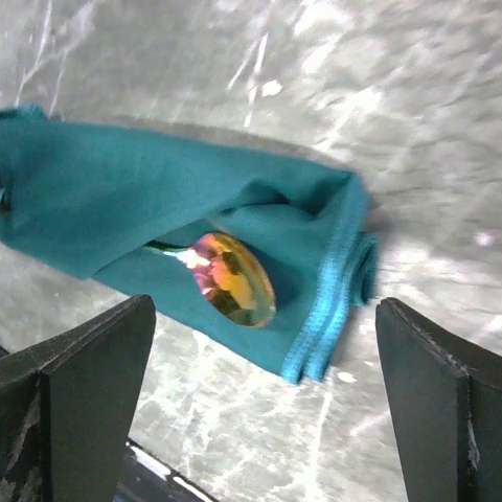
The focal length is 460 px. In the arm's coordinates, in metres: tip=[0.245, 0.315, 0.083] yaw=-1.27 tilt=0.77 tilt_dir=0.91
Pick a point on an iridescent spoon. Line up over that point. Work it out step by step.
Iridescent spoon: pixel (224, 266)
Going straight down, the gripper lands at: (323, 269)
Offset right in the picture ~ -0.047 m
Offset up in the picture ~ -0.004 m
Picture right, in the arm's axes = (cos(yaw), sin(yaw)) = (cos(-1.27), sin(-1.27)) = (0.296, -0.955)
Picture up, in the arm's axes = (-sin(yaw), cos(yaw)) = (0.955, 0.296)
Move = offset right * picture right + offset up * picture up = -0.047 * (0.296, -0.955) + (-0.004) * (0.955, 0.296) = (-0.018, 0.044) m
Target = tip + move = (0.245, 0.315) + (-0.018, 0.044) = (0.227, 0.359) m
Length of the move = sqrt((-0.018)**2 + 0.044**2) = 0.048 m
Lined up already (within 0.02 m)? 0.048 >= 0.02, so no
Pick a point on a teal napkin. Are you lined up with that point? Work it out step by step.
Teal napkin: pixel (110, 188)
Going straight down, the gripper lands at: (323, 269)
Offset right in the picture ~ -0.122 m
Offset up in the picture ~ 0.026 m
Picture right, in the arm's axes = (cos(yaw), sin(yaw)) = (cos(-1.27), sin(-1.27)) = (0.296, -0.955)
Picture up, in the arm's axes = (-sin(yaw), cos(yaw)) = (0.955, 0.296)
Move = offset right * picture right + offset up * picture up = -0.122 * (0.296, -0.955) + 0.026 * (0.955, 0.296) = (-0.011, 0.124) m
Target = tip + move = (0.245, 0.315) + (-0.011, 0.124) = (0.234, 0.439) m
Length of the move = sqrt((-0.011)**2 + 0.124**2) = 0.124 m
Lined up (within 0.02 m)? 0.124 >= 0.02, so no
